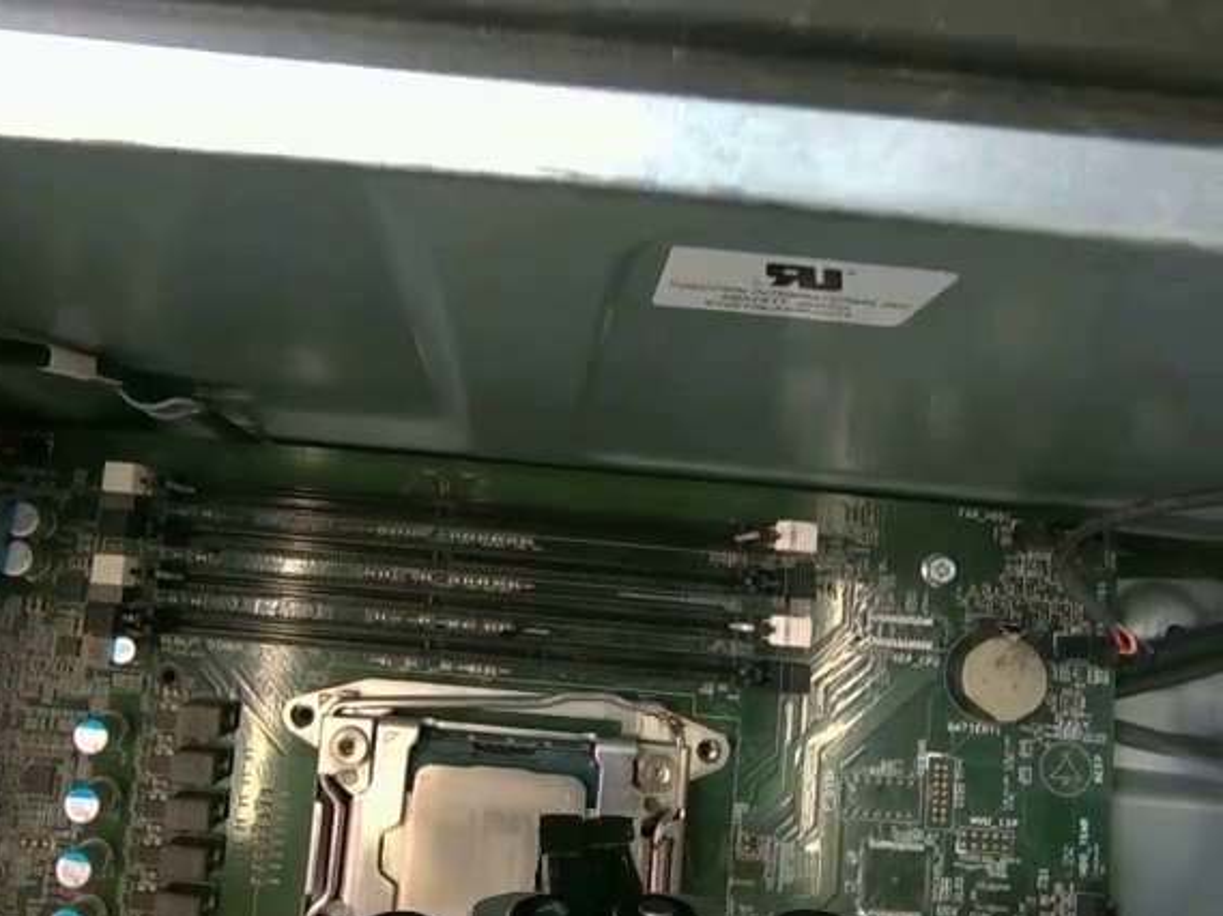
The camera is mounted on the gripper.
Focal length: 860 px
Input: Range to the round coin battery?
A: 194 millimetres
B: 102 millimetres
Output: A: 194 millimetres
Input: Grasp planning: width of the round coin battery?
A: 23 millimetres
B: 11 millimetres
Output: A: 23 millimetres
